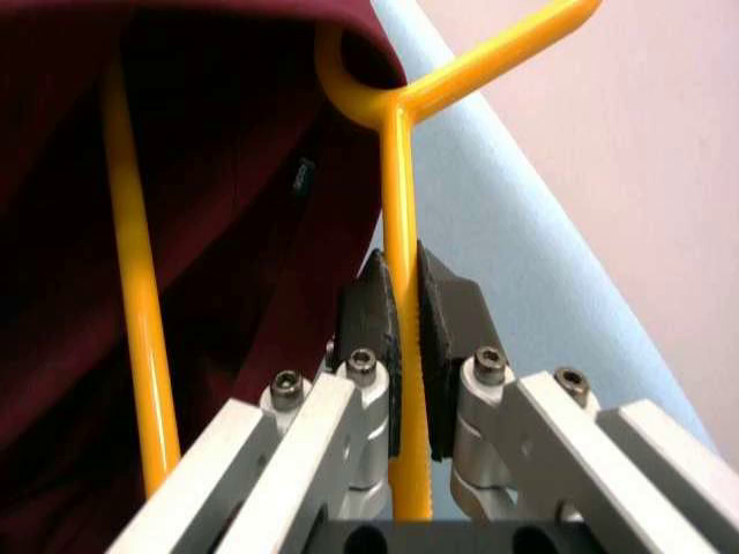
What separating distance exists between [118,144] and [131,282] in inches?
1.66

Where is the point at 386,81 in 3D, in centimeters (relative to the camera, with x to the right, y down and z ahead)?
(0.8, -5.9, 14.8)

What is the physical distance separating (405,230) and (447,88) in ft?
0.144

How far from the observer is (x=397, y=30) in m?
0.464

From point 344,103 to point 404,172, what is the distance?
0.032m

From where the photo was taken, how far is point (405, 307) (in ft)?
0.407

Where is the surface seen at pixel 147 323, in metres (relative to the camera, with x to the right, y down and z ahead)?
(-0.075, 0.011, 0.128)

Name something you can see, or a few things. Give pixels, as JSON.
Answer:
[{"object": "yellow hanger", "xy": [396, 172]}]

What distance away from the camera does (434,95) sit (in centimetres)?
13.7

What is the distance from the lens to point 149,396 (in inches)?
4.85

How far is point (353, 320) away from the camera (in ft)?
0.345

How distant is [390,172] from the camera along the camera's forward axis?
0.438ft

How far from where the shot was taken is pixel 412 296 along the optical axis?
4.92 inches

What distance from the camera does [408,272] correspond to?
0.126 metres
